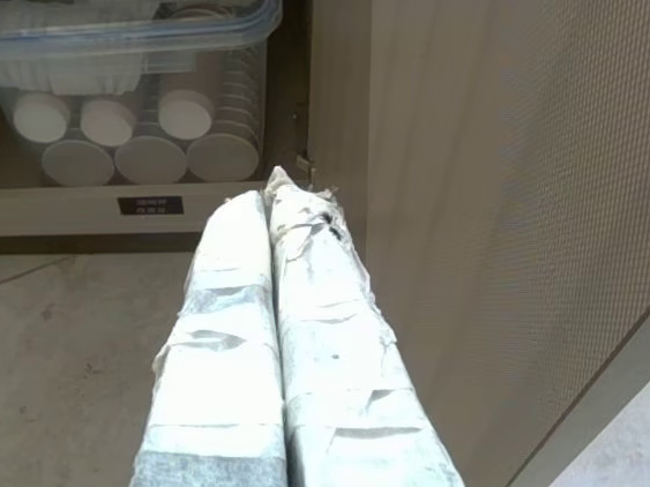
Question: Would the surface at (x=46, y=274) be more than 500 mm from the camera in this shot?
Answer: Yes.

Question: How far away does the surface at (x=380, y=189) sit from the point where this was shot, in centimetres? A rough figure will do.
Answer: Approx. 43 cm.

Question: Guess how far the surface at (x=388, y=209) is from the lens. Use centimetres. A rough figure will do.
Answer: Approx. 41 cm.

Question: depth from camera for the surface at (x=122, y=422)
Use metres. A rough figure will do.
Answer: Approx. 0.75 m.

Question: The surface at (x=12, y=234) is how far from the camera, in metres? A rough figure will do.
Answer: Approx. 0.82 m.

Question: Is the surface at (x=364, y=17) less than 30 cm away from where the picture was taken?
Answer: No.

